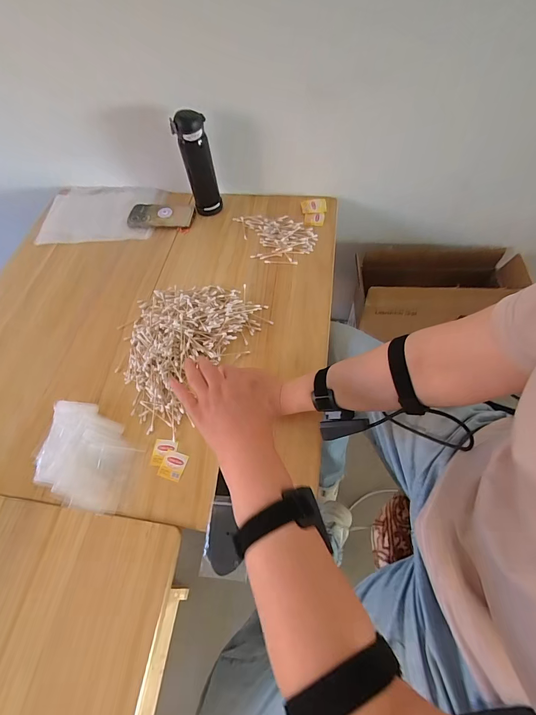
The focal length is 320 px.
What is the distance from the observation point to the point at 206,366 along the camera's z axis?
0.405 metres

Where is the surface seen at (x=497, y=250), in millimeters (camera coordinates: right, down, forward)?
(604, -281, 848)

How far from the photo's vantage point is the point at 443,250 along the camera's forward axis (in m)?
0.877

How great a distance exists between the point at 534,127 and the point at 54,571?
1.174 m

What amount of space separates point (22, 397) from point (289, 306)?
57.4cm

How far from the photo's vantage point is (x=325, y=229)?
0.749m

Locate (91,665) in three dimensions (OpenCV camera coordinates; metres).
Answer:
(-0.233, 0.405, 0.425)

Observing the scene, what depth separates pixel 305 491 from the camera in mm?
346

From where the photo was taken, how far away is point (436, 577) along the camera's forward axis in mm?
352

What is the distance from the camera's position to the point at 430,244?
870 mm

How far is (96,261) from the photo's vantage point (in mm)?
758

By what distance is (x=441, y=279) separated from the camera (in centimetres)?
93.8

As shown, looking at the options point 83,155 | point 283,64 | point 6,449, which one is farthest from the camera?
point 83,155

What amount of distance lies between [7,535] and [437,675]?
0.591m

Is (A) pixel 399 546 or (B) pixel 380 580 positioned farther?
(A) pixel 399 546

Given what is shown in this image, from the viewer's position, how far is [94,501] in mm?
486

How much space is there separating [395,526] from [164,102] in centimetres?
85.4

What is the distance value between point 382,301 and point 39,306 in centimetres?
82.7

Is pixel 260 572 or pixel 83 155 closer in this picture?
pixel 260 572

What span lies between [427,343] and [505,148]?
62.4 centimetres

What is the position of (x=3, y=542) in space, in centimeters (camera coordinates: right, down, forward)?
(-39.4, 27.5, 48.1)

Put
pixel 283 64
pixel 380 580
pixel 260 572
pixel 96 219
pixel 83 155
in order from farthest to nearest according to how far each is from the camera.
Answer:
pixel 83 155
pixel 96 219
pixel 380 580
pixel 283 64
pixel 260 572

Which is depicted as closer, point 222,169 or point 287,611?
point 287,611
